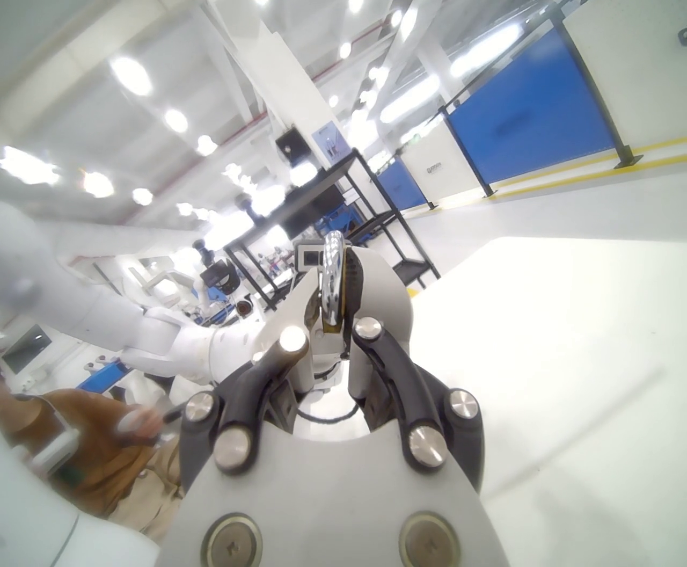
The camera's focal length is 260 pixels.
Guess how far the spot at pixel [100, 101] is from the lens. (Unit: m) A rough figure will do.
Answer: Looks like 3.03 m.
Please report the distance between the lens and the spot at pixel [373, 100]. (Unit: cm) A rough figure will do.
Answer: It's 544 cm away.
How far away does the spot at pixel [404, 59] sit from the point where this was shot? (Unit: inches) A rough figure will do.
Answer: It's roughly 195 in from the lens.
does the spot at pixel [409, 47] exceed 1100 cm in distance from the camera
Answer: no
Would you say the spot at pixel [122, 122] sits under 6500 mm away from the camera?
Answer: yes
